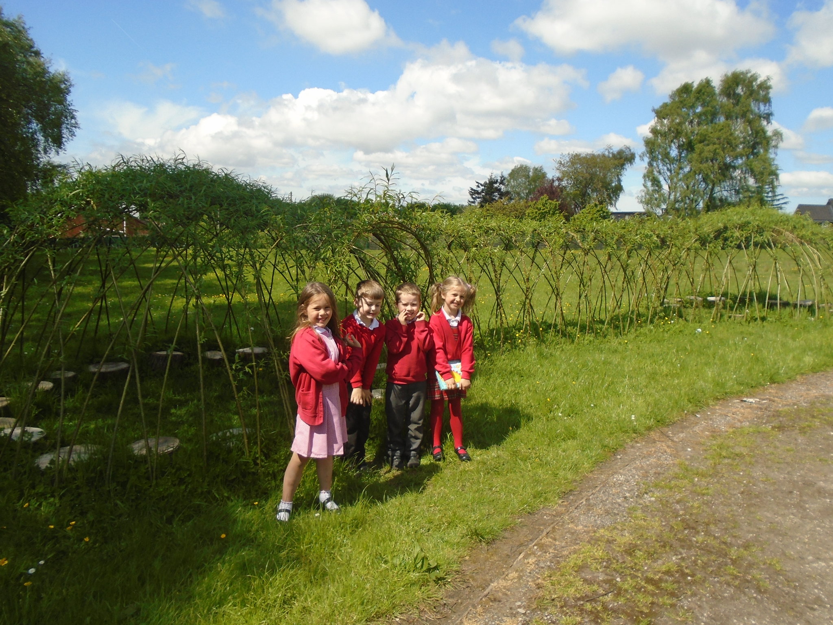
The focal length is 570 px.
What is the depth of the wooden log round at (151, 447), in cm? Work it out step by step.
Edge pixels: (130, 446), (179, 444)
True size ≈ 34.7 cm
Size in pixels = √((179 − 130)² + (446 − 444)²) = 49 px
Distance = focal length × true size / size in pixels = 570 × 34.7 / 49 = 403.7 cm
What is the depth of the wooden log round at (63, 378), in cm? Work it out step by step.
Edge pixels: (49, 375), (76, 378)
True size ≈ 26.6 cm
Size in pixels = √((76 − 49)² + (378 − 375)²) = 27 px
Distance = focal length × true size / size in pixels = 570 × 26.6 / 27 = 561.6 cm
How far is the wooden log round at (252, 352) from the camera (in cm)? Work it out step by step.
Edge pixels: (236, 352), (268, 352)
True size ≈ 36.8 cm
Size in pixels = 268 − 236 = 32 px
Distance = focal length × true size / size in pixels = 570 × 36.8 / 32 = 655.5 cm
